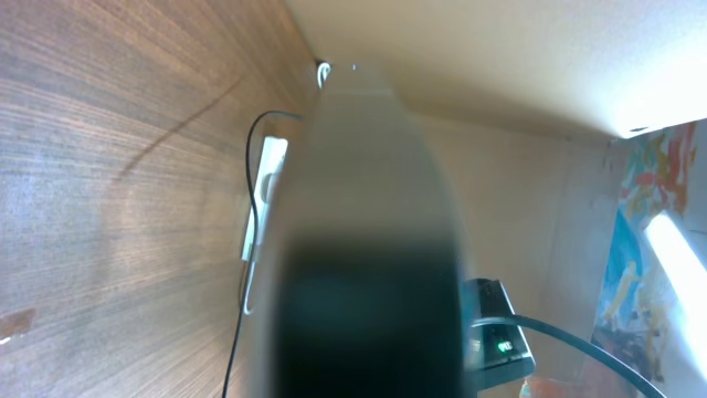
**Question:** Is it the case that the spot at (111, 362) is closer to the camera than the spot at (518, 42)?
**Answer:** Yes.

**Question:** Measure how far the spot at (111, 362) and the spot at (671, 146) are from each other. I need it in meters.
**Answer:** 3.082

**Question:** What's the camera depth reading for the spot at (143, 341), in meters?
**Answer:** 0.361

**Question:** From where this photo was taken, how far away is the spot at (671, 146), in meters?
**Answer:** 2.318

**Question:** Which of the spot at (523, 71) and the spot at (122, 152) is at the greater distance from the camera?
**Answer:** spot at (523, 71)

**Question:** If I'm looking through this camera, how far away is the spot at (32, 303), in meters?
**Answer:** 0.235

